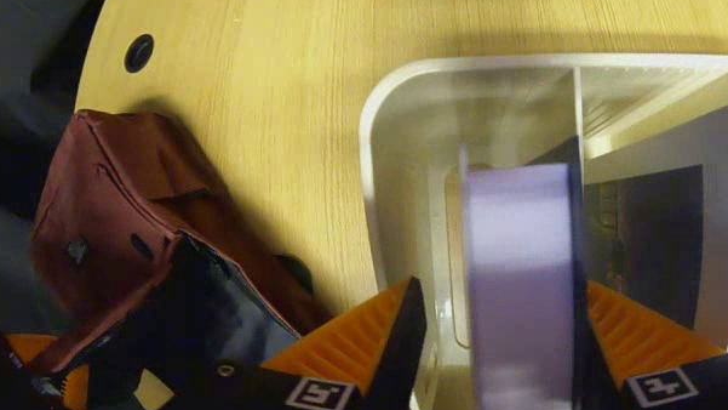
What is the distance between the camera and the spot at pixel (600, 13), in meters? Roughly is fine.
0.26m

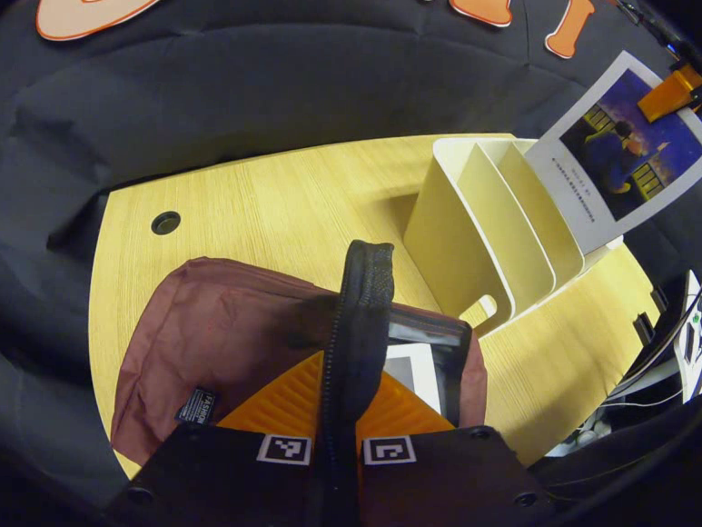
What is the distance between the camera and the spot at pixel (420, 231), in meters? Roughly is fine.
0.41m

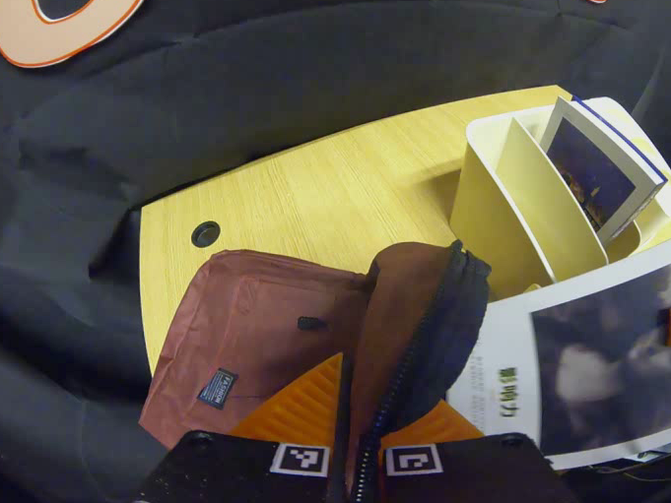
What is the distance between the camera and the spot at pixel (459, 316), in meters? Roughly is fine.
0.12m

